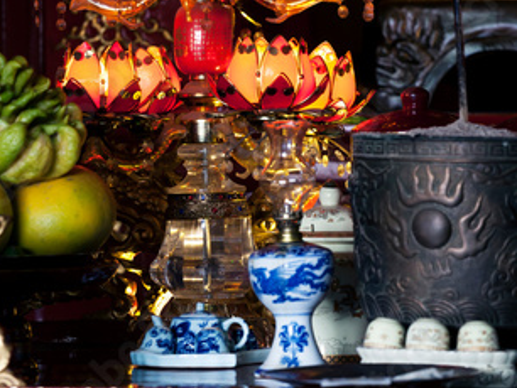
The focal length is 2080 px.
[INFO] the white porcelain jar real-world length (metres): 0.16
[INFO] the blue and white porcelain teapot measured length (metres): 0.09
[INFO] more remote of the orange fruit at column 65, row 213 and the gilded lotus lamp at column 206, row 36: gilded lotus lamp
[INFO] the white porcelain jar at column 343, row 287 ↔ the blue and white porcelain teapot at column 196, row 334 distance (metres): 0.20
